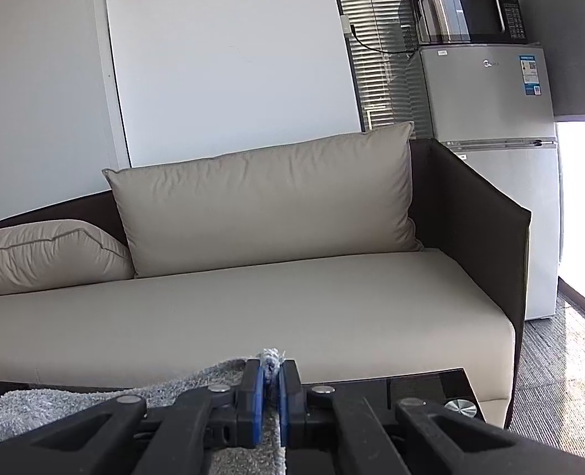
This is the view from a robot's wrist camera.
I want to know how far the black microwave at pixel (465, 15) is from point (339, 69). Measure in feet. Use a full sentence. The distance of the black microwave at pixel (465, 15) from point (339, 69) is about 1.8 feet.
Can you see the beige sofa? yes
Compute the depth of point (377, 32) in camera coordinates. Measure in feet. Use a full sentence. Point (377, 32) appears at a camera distance of 5.7 feet.
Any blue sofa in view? no
Point to a silver fridge, then give the depth in feet. (504, 145), 4.1 feet
What is the depth value of point (116, 125)? Measure in feet. Use a full sentence. Point (116, 125) is at a depth of 5.0 feet.
